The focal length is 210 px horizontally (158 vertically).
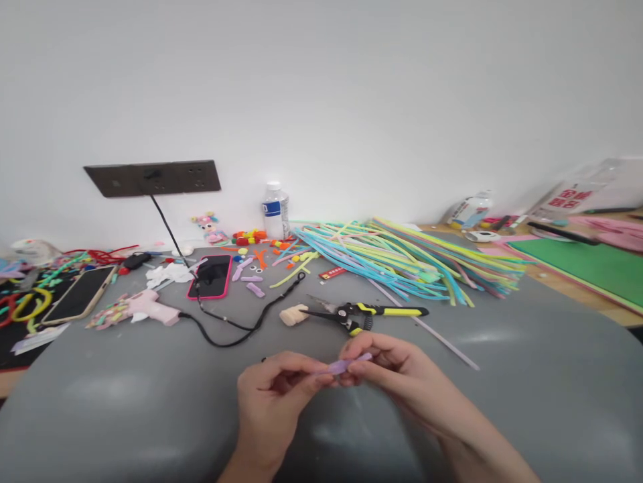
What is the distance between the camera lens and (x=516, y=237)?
0.677 meters

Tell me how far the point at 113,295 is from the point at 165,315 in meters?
0.160

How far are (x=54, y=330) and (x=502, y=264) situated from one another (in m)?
0.779

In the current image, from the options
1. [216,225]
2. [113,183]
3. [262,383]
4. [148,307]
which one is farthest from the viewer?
[216,225]

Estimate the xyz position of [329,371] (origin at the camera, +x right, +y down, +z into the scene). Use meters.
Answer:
(0.006, 0.154, 0.193)

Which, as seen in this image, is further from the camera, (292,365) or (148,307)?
(148,307)

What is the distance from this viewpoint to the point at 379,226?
1.926 feet

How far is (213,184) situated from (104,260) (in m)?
0.390

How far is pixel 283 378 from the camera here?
215 mm

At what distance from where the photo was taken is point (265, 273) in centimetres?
42.2

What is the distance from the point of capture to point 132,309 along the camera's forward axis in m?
0.290

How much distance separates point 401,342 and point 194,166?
1.620 feet

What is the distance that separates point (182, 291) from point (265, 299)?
0.549 feet

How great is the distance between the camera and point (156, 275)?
0.368 meters

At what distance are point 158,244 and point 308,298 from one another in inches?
18.27

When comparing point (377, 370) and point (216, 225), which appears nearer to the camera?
point (377, 370)

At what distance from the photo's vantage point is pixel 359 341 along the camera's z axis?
0.224 meters

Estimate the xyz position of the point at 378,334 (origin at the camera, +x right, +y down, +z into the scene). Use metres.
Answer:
(0.054, 0.127, 0.234)

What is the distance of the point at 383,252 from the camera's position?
0.473 metres

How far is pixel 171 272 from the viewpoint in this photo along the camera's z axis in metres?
0.379

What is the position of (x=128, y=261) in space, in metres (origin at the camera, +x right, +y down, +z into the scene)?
(-0.453, 0.065, 0.401)

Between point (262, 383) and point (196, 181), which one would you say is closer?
point (262, 383)

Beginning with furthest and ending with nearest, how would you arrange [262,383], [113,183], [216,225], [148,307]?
1. [216,225]
2. [113,183]
3. [148,307]
4. [262,383]
